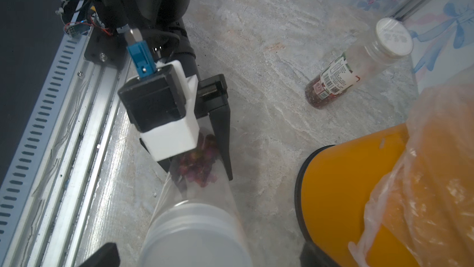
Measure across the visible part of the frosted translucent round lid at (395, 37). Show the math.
Actual size ~ 6.4 cm
Opposite edges: (380, 19), (408, 54)
Size in the image = sqrt((408 - 380)**2 + (54 - 19)**2) = 45 px
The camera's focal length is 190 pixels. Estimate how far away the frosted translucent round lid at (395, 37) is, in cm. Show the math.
Distance from the camera = focal length * actual size / size in the image = 190 * 6.4 / 45 = 27.0 cm
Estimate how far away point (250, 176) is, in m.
0.370
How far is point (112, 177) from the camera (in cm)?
32.3
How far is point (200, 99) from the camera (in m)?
0.188
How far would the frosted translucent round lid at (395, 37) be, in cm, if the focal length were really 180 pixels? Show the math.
Distance from the camera = focal length * actual size / size in the image = 180 * 6.4 / 45 = 25.6 cm
